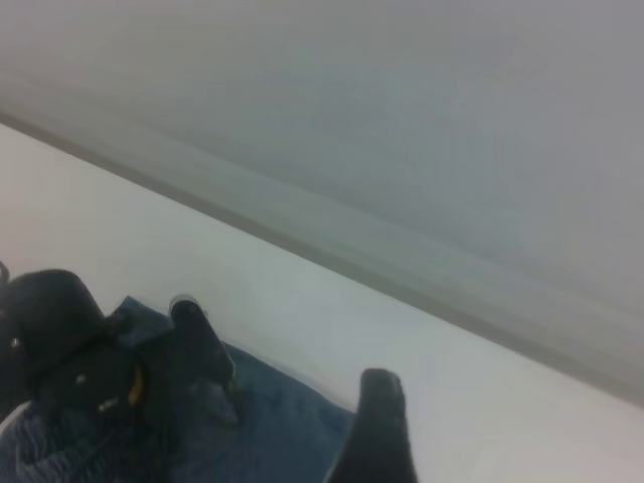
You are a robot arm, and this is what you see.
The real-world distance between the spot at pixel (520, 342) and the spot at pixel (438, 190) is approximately 9 inches.
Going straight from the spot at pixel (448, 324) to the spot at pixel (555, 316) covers 5 inches.
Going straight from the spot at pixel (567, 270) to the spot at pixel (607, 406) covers 6 inches.
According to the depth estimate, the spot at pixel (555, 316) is 29 inches from the camera.
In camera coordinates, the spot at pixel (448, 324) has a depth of 27 inches.
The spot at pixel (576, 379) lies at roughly 27 inches from the camera.
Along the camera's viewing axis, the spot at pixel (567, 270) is 26 inches out.
